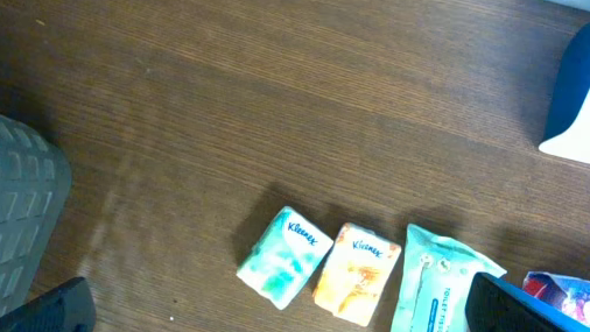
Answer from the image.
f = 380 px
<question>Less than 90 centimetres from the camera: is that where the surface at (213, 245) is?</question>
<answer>Yes.</answer>
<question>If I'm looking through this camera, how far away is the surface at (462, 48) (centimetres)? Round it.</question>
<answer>37 centimetres.</answer>
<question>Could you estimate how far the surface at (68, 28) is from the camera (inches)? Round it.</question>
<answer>15 inches.</answer>
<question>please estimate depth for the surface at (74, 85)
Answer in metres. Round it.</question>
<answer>0.37 metres.</answer>
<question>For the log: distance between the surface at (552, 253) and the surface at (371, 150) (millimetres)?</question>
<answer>189 millimetres.</answer>
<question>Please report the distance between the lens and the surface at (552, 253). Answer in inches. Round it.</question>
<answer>14 inches.</answer>
